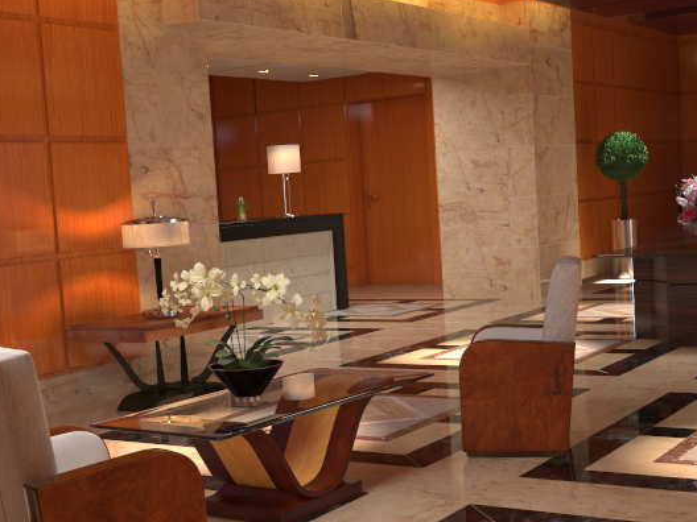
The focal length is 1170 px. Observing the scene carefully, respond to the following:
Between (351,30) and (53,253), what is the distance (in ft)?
12.9

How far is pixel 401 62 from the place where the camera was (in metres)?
12.7

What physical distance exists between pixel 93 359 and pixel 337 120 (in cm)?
937

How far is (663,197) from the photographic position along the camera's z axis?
62.9 feet

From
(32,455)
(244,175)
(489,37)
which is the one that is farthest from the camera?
(244,175)

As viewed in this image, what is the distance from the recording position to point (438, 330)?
11.3 metres

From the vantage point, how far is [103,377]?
8.31 metres

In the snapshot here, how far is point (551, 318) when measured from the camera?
19.2 ft

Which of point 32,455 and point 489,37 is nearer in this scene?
point 32,455

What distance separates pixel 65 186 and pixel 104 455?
4.16 meters

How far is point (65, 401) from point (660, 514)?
15.0ft

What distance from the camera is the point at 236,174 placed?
59.1 feet

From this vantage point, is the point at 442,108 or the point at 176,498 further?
the point at 442,108

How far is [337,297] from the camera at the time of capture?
13.8m

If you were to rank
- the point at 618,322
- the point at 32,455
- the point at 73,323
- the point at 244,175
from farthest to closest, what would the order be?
1. the point at 244,175
2. the point at 618,322
3. the point at 73,323
4. the point at 32,455

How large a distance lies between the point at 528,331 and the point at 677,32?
1125cm

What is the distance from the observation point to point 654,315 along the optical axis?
385 inches

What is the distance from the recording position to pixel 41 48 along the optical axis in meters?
7.85

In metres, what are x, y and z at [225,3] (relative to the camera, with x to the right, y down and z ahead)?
(-0.95, -1.98, 9.04)

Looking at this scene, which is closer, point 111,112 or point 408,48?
point 111,112

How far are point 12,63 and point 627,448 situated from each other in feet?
15.0

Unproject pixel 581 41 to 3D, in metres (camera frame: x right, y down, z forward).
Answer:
(3.16, -2.98, 16.24)

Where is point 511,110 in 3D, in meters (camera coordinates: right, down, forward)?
(1.93, -1.79, 14.12)
